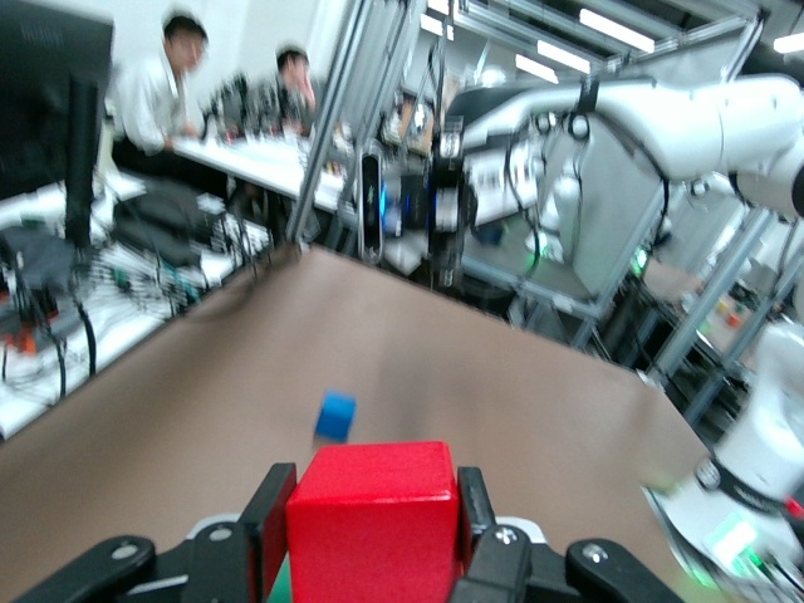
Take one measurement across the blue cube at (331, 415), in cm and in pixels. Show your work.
True span ≈ 5.1 cm
Edge pixels: (319, 412), (352, 422)
Apparent span = √((352 - 319)² + (422 - 412)²) = 34 px
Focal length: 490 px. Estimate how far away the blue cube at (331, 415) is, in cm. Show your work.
Distance from the camera = focal length × true span / apparent span = 490 × 5.1 / 34 = 73.5 cm
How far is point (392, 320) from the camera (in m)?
1.228
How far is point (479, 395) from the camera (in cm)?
105.1
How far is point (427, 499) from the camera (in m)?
0.133
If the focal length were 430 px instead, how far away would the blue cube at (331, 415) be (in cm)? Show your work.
Distance from the camera = focal length × true span / apparent span = 430 × 5.1 / 34 = 64.5 cm
